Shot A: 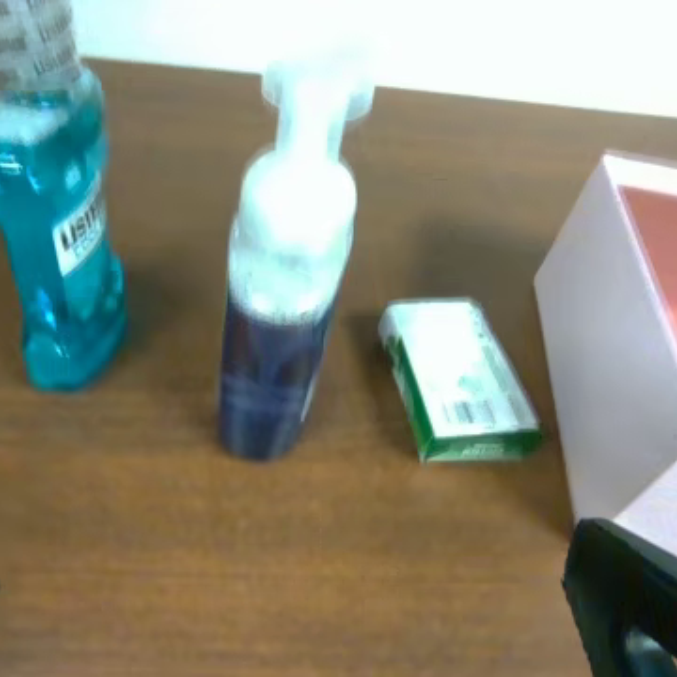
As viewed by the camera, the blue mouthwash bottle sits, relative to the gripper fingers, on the left.
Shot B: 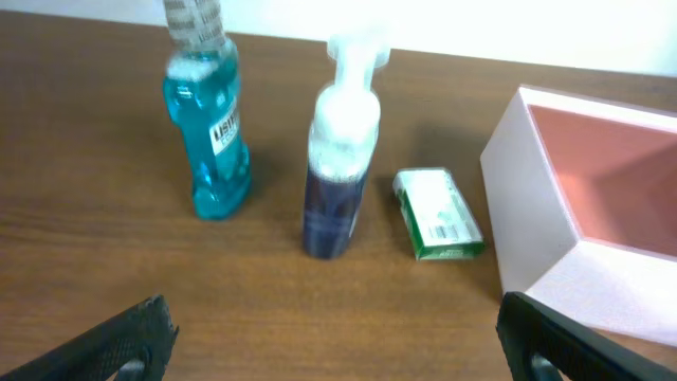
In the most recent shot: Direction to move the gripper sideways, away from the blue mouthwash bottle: right.
